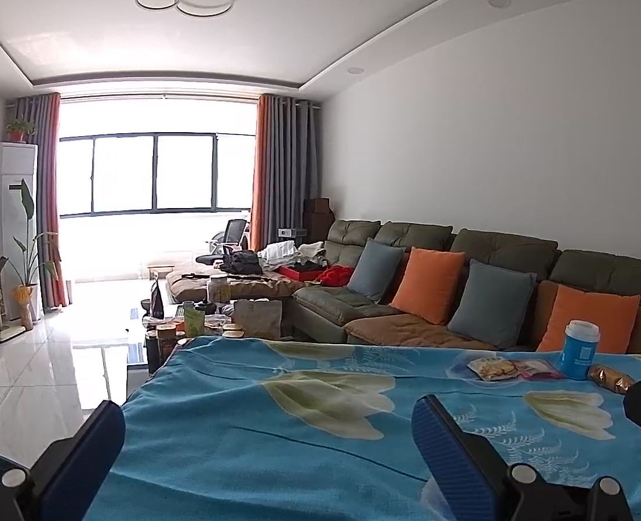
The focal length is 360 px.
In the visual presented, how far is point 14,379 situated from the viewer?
1.431 metres

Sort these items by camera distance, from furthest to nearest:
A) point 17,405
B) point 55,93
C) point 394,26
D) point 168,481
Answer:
1. point 55,93
2. point 394,26
3. point 17,405
4. point 168,481

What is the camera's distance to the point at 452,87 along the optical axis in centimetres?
220.1

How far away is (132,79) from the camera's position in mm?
2782

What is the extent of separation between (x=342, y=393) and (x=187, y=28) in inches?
110.95

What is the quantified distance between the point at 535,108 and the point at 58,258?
403.4cm

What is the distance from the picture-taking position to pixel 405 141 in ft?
8.893

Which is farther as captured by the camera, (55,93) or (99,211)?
(99,211)

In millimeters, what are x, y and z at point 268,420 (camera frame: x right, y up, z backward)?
(-43, -138, -286)

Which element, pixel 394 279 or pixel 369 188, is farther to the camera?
pixel 369 188

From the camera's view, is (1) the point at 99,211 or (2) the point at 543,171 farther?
(1) the point at 99,211

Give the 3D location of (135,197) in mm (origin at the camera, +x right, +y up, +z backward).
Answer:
(-2206, 812, -3877)

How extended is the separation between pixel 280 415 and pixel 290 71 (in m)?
3.525

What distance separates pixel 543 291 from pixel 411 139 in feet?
5.508

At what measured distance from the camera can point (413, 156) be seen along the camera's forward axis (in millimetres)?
2636

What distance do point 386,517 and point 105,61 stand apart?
139.06 inches

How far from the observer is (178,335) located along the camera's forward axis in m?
1.122

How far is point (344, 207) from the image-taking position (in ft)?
11.527

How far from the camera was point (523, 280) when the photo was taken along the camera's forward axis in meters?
1.406

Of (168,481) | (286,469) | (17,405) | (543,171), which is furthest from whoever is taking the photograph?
(543,171)

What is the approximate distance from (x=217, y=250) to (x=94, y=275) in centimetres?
159.0

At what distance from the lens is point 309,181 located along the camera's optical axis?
153.78 inches

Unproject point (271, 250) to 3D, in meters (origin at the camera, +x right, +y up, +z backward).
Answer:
(-0.433, 0.095, -3.165)
